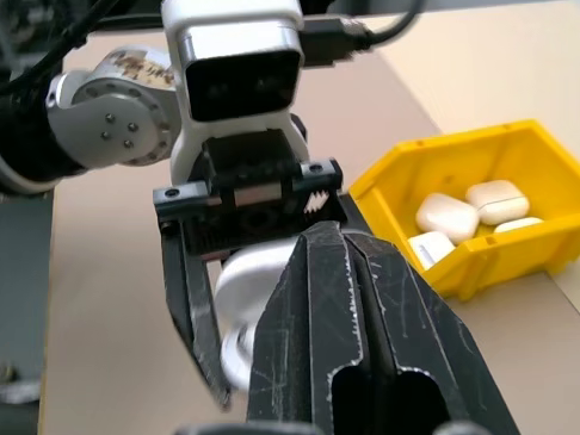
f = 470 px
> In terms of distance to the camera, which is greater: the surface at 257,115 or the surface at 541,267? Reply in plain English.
I think the surface at 541,267.
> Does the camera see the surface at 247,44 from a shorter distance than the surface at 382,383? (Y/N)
N
